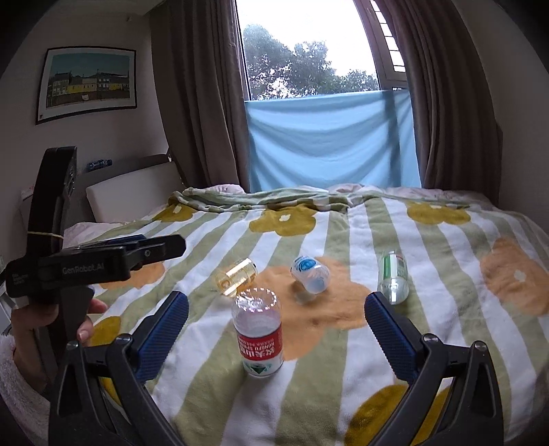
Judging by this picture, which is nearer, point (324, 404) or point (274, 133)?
point (324, 404)

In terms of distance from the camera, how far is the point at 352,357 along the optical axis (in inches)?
9.83

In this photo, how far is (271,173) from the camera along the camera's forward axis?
133.6cm

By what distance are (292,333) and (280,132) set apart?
119.4 centimetres

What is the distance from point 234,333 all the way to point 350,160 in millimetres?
1148

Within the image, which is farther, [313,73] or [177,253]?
[313,73]

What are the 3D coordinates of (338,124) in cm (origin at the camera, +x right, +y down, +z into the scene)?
(38.0, -65.0, 108.9)

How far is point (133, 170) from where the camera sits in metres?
0.998

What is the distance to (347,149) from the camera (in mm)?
1132

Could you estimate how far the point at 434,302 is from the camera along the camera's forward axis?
0.292 meters

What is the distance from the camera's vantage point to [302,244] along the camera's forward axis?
0.600m

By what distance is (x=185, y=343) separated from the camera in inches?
12.10

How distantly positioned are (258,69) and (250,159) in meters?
0.654

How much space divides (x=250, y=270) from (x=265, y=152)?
1.031m

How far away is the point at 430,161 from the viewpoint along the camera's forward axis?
0.837 metres

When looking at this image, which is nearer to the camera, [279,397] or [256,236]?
[279,397]

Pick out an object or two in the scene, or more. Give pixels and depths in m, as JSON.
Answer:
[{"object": "headboard", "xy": [134, 190], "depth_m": 0.955}, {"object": "blue cloth", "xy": [333, 141], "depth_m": 1.139}, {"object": "blue-and-white cup", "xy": [311, 274], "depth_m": 0.388}, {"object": "amber cup", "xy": [237, 276], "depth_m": 0.422}, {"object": "green-labelled cup", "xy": [393, 276], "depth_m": 0.315}, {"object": "red-labelled cup", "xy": [258, 335], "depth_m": 0.229}]

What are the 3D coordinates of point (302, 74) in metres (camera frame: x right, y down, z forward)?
(0.177, -1.002, 1.039)
